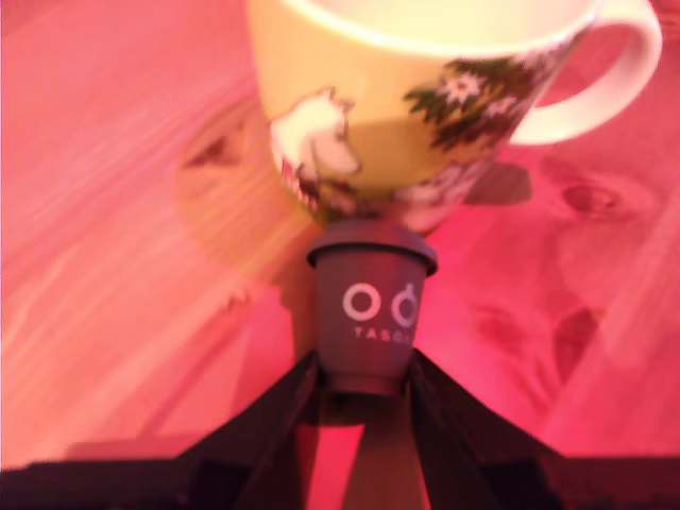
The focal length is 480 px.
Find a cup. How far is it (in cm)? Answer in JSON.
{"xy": [393, 98], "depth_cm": 10.0}
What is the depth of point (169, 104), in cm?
18.1
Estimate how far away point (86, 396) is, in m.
0.131
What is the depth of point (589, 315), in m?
0.157
